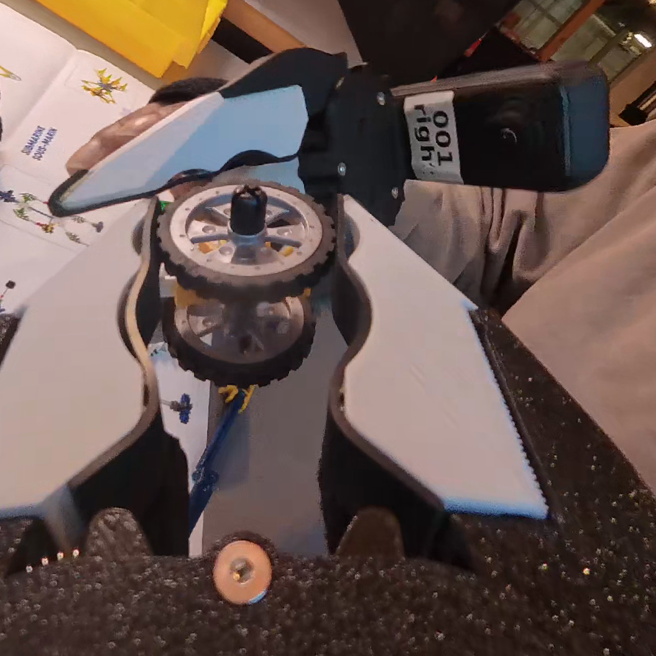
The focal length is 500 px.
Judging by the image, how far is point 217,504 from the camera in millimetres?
229

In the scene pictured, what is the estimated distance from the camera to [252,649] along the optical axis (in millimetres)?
51

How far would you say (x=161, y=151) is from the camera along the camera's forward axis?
0.457 feet

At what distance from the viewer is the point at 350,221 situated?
0.395 ft

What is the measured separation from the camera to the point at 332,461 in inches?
3.28

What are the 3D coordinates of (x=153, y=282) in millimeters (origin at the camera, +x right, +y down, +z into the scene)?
(-37, -10, 101)

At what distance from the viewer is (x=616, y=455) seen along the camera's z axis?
3.09 inches

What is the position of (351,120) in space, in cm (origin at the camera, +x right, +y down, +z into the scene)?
(0.9, -8.9, 20.3)

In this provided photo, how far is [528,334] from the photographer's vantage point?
0.34 metres

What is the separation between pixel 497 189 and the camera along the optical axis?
41.0 cm

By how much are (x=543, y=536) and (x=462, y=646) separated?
20 mm

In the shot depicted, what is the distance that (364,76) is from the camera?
20.5cm

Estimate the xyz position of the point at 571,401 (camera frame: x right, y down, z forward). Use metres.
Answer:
(0.036, 0.010, 0.085)
